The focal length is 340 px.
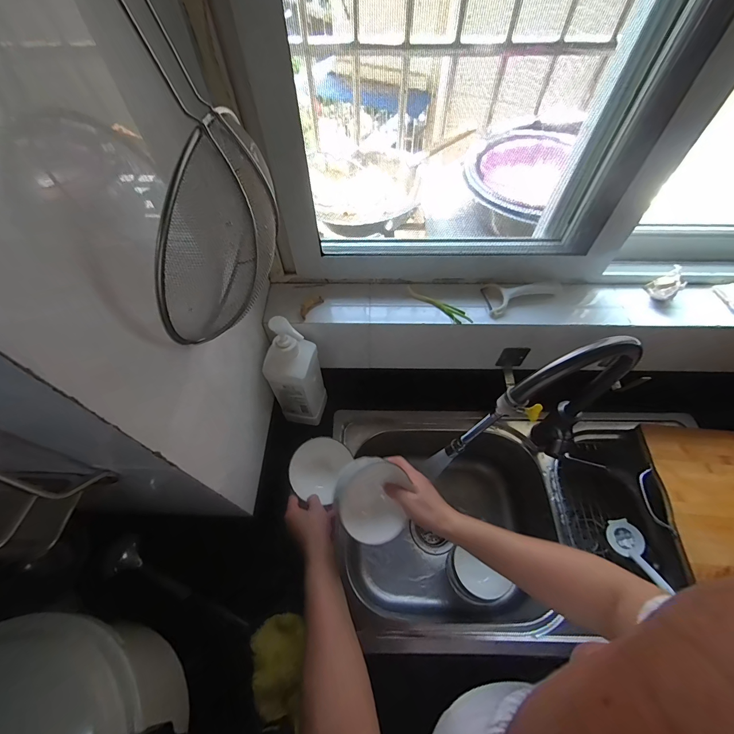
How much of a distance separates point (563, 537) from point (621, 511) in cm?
23.5

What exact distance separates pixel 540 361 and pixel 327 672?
1.967 ft

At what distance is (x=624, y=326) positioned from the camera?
1.953 feet

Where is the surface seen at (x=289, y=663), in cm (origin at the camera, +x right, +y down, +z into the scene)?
(-11.2, 42.6, 49.3)

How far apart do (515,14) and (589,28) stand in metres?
0.158

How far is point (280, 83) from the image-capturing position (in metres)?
0.397

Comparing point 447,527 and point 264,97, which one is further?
point 447,527

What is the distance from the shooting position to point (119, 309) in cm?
26.2

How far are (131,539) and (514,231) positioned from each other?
942 mm

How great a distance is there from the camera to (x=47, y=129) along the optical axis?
73.6 cm

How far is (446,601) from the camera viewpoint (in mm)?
737

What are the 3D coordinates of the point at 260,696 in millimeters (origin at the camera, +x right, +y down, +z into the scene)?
(-151, 466, 484)

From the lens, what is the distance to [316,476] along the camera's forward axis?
62.3cm

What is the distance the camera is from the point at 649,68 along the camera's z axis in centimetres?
40.9

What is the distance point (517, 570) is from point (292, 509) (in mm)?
337

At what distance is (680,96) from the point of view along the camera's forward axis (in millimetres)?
409

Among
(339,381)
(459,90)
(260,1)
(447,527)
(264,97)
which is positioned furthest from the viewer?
(459,90)

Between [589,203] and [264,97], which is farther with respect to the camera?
[589,203]

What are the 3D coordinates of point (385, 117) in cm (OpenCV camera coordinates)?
(4.8, -63.4, 87.9)

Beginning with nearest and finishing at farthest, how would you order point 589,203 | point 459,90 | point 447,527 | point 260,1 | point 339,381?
point 260,1 → point 447,527 → point 589,203 → point 339,381 → point 459,90

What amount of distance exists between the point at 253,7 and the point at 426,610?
979mm

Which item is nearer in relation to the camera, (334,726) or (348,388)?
(334,726)

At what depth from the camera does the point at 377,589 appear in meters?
0.747
